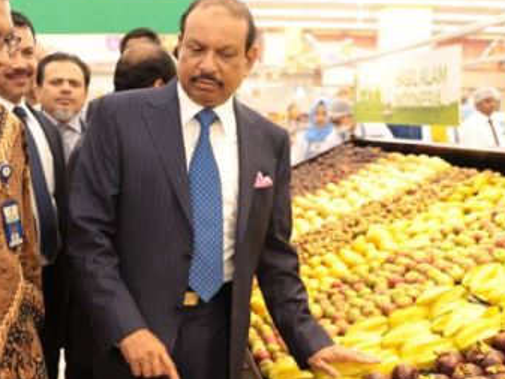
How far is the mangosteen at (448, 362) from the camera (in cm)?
209.7
